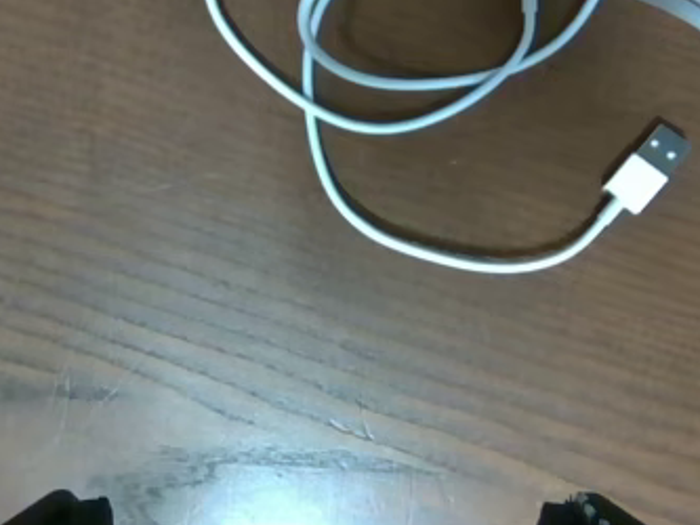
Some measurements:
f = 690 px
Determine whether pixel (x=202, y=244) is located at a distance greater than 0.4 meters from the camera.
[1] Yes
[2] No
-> [2] No
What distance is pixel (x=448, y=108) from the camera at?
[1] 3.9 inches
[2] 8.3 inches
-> [2] 8.3 inches
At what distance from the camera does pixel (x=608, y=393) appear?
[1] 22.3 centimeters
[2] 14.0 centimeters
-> [1] 22.3 centimeters
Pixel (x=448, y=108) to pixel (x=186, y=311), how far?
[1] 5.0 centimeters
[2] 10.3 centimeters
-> [2] 10.3 centimeters
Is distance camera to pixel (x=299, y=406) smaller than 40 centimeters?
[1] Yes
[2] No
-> [1] Yes
